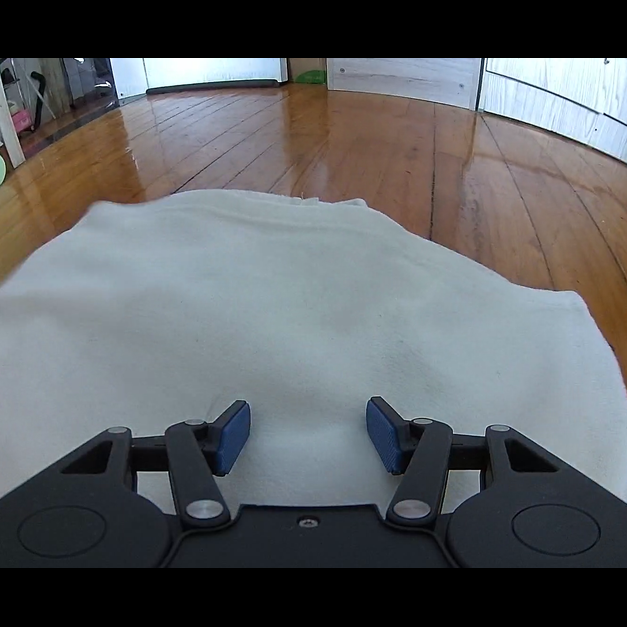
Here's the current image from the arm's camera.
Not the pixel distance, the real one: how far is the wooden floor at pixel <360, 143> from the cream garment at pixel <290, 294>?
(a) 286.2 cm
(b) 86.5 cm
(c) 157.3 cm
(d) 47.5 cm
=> d
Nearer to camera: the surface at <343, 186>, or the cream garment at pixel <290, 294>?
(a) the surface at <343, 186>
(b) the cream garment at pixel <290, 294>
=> b
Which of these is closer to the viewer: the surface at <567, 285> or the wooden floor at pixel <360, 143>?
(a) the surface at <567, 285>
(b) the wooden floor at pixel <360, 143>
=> a
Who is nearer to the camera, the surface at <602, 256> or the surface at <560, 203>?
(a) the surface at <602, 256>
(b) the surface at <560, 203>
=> a
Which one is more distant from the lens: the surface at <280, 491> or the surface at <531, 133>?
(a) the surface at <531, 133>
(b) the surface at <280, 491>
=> a
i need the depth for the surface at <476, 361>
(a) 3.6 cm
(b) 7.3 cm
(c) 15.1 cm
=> c
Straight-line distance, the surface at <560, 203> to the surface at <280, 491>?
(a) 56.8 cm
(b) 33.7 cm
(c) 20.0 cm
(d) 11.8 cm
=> a
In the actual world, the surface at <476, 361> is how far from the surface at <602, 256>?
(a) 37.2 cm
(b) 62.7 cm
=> a
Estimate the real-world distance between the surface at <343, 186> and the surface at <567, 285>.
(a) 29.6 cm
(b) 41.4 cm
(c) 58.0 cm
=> a
